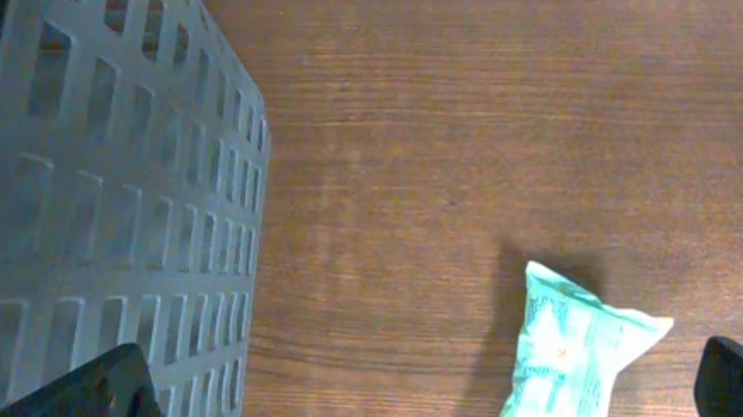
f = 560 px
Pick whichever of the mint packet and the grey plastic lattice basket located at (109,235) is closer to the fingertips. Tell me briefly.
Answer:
The grey plastic lattice basket sits closer.
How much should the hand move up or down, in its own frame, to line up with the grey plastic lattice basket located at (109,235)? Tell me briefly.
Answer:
It's 0.9 inches down.
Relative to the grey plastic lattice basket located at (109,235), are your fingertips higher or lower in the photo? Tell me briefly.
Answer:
In the photo, the fingertips appear lower than the grey plastic lattice basket located at (109,235).
